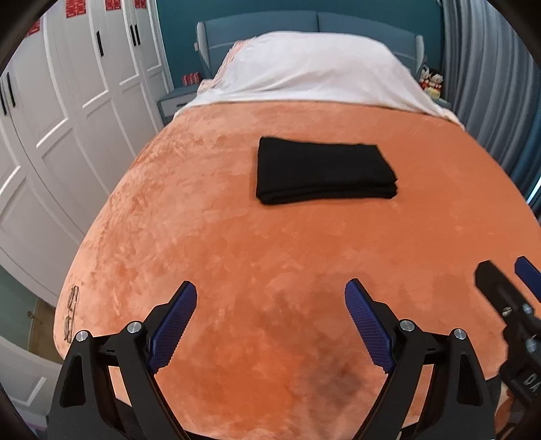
(1) Tell me: the orange bed blanket at (220,244) or point (404,113), which is nearer the camera? Reply in plain English.
Solution: Going with the orange bed blanket at (220,244).
(2) What's the camera depth reading for the black pants? Reply in plain English.
Solution: It's about 434 millimeters away.
(3) Compute the depth of the white cover at (314,71) in camera coordinates. Reply in plain English.
Solution: Approximately 820 millimeters.
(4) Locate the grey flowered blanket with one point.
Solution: This image doesn't seem to have a grey flowered blanket in it.
(5) How far back from the lens is point (386,240)? Reply in plain English.
Solution: Approximately 358 millimeters.
